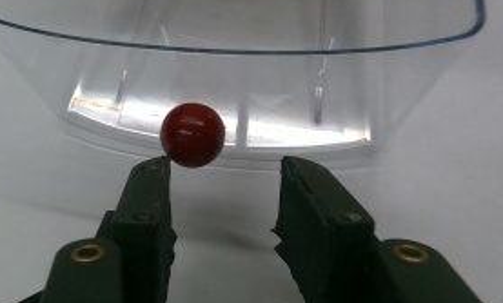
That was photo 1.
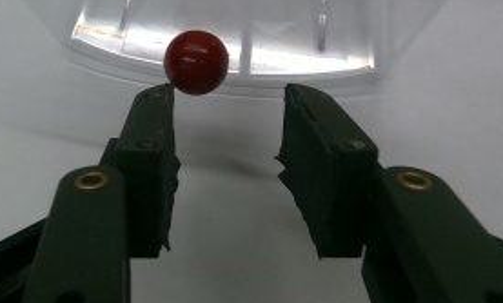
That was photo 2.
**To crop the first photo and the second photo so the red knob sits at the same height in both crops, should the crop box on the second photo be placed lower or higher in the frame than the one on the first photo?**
Higher.

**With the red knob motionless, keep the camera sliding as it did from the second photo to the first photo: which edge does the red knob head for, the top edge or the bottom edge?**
The bottom edge.

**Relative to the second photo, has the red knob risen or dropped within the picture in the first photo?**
Dropped.

